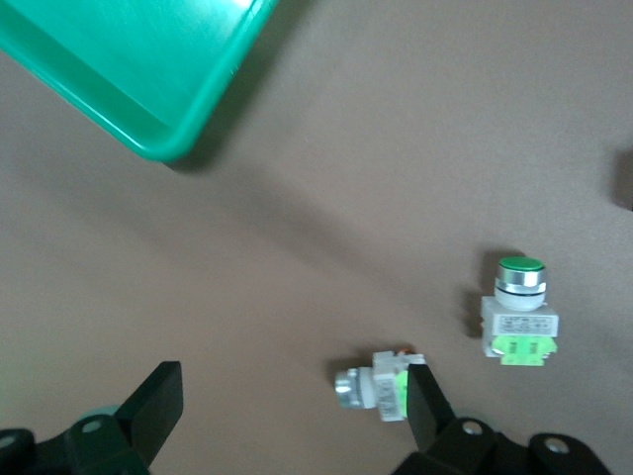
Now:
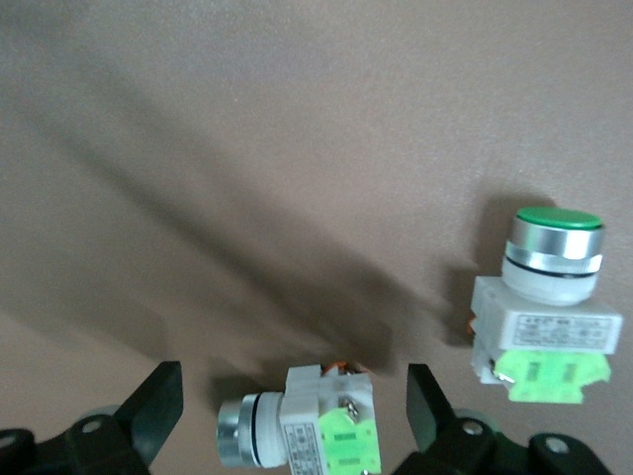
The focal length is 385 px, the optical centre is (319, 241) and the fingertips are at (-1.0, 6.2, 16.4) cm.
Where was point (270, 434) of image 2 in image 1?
[367, 388]
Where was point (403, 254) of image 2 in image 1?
[438, 285]
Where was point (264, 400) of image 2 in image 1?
[361, 370]
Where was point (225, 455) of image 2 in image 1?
[342, 402]
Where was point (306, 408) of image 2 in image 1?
[387, 372]
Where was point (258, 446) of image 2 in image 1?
[361, 395]
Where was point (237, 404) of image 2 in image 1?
[345, 374]
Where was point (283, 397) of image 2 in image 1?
[372, 368]
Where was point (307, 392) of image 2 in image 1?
[386, 364]
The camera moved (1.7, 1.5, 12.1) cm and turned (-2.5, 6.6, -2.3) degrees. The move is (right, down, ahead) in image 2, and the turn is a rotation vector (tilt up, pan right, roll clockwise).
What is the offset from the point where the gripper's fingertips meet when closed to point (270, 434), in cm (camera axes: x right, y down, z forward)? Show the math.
Match in image 1: (367, 388)
Lens distortion: small
Corrected for the turn = (367, 388) rotated by (2.5, -6.6, 2.3) degrees = (317, 369)
Parallax in y = 369 - 434 = -65 px
Pixels from centre = 369 - 241 = 128 px
Depth = (focal length × move down - pixels from centre × move ahead) / parallax = (385 × 1.5 - 128 × 12.1) / (-65) = (577.5 - 1548.8) / (-65) = -971.3 / (-65) = 14.9 cm
Right of the camera = (x - centre x) × depth / focal length = (270 - 319) × 14.9 / 385 = -1.9 cm
Down from the camera = (y - centre y) × depth / focal length = (434 - 241) × 14.9 / 385 = 7.5 cm
From the fingertips = (right, down, depth) - fingertips = (-1.9, 7.5, 14.9) - (-1.0, 6.2, 16.4) = (-0.9, 1.3, -1.5) cm
Between the fingers? maybe
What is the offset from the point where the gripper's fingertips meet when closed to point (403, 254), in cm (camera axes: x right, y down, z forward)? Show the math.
Match in image 1: (438, 285)
Lens distortion: small, but the point shifts too little to triangulate reliably
Estimated depth ≈ 14.5 cm
Right of the camera = (x - centre x) × depth / focal length = (403 - 319) × 14.5 / 385 = 3.2 cm
Down from the camera = (y - centre y) × depth / focal length = (254 - 241) × 14.5 / 385 = 0.5 cm
From the fingertips = (right, down, depth) - fingertips = (3.2, 0.5, 14.5) - (-1.0, 6.2, 16.4) = (4.2, -5.7, -1.9) cm
Between the fingers? no
